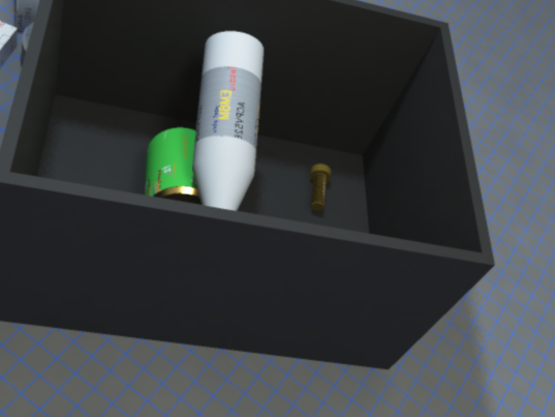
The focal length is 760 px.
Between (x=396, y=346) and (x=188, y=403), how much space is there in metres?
0.212

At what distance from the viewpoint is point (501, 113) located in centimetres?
110.4

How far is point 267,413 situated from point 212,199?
215mm

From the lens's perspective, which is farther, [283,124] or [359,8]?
[283,124]

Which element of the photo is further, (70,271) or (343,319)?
(343,319)

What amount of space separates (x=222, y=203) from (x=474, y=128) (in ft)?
1.639

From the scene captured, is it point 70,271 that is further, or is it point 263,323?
point 263,323

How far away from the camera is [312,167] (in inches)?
35.81

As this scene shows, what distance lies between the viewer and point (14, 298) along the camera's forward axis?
2.215ft

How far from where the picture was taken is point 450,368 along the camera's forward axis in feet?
2.711

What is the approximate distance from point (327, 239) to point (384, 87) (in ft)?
1.070

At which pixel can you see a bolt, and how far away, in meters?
[319,184], 0.894 meters

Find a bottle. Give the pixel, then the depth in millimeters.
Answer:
(227, 119), 720 millimeters

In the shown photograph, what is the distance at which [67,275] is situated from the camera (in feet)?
2.112

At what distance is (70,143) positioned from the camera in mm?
846

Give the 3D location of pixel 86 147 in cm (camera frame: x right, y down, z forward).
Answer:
(-21.3, -6.8, 84.9)

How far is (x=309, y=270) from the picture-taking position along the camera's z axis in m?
0.638

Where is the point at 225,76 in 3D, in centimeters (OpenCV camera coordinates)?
(-5.0, -12.8, 73.8)

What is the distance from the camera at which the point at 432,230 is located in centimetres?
73.5
